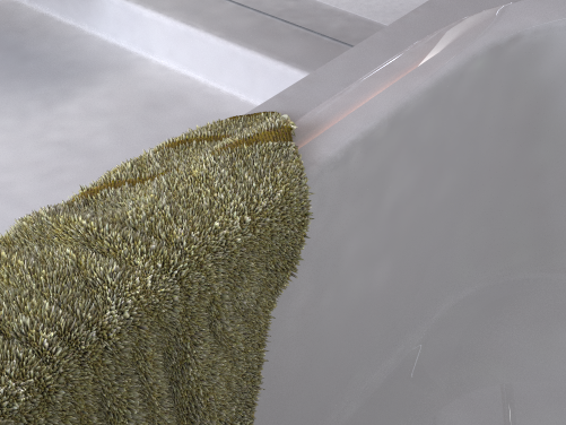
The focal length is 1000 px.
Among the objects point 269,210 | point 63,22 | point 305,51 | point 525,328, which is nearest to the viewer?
point 269,210

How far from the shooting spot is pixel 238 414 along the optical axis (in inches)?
46.1

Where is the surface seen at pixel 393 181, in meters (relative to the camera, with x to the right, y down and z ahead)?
(0.15, -0.04, 1.39)

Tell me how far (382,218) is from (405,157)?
9cm

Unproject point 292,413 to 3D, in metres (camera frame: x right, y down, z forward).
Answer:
(0.01, 0.27, 1.36)

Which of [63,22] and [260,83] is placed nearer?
[260,83]

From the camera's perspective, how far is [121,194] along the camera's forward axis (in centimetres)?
115

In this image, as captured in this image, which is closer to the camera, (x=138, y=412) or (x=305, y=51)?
(x=138, y=412)

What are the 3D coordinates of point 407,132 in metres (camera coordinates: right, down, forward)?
(0.17, -0.11, 1.37)

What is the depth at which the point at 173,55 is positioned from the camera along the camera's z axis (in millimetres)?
2369

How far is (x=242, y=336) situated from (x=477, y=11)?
30.8 inches

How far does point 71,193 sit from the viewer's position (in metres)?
1.97

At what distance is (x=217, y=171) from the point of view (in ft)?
3.78

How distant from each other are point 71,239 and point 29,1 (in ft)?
5.73

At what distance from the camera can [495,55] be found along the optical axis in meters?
1.50

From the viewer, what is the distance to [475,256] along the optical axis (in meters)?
1.66

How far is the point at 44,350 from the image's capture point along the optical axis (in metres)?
0.92

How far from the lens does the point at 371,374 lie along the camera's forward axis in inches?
58.9

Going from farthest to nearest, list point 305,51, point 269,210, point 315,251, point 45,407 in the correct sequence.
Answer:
1. point 305,51
2. point 315,251
3. point 269,210
4. point 45,407

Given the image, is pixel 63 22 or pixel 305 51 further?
pixel 63 22

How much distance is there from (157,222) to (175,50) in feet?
4.40

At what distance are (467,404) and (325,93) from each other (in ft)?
1.62

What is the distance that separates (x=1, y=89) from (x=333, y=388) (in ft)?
4.07
